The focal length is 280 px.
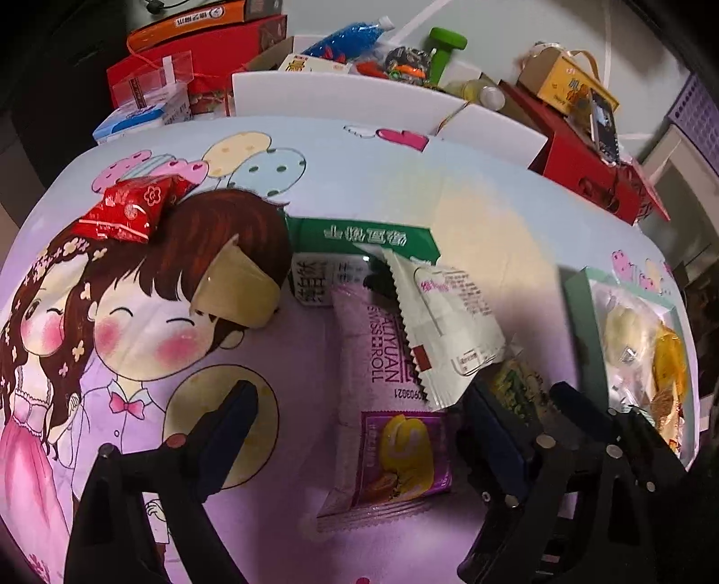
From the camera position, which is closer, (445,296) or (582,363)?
(445,296)

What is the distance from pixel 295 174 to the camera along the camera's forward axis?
18.8 cm

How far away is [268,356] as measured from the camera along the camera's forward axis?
13.2 cm

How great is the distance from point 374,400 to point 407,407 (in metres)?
0.013

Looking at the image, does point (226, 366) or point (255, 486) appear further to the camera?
point (226, 366)

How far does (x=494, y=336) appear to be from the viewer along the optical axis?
0.397 feet

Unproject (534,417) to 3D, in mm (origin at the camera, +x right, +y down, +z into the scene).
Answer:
(97, 59, 121)

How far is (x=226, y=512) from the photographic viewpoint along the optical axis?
9.6 cm

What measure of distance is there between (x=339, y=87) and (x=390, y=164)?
0.133m

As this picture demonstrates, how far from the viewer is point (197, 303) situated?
11.3cm

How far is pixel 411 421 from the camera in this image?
9.7 cm

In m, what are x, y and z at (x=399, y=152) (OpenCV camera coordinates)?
(0.038, -0.142, 0.220)

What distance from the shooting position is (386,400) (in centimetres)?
9.9

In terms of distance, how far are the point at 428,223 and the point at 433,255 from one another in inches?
2.54

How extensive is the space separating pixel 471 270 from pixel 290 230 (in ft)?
0.405

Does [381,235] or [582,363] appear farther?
[582,363]

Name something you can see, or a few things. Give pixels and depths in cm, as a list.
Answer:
- white sachet [450, 324]: 10.3 cm
- pink Swiss-roll packet [387, 404]: 9.8 cm
- red candy pack [130, 211]: 11.8 cm
- cartoon-printed tablecloth [135, 342]: 11.8 cm
- green box [364, 238]: 12.6 cm
- jelly cup [234, 288]: 11.9 cm

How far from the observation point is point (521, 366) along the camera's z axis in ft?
0.433
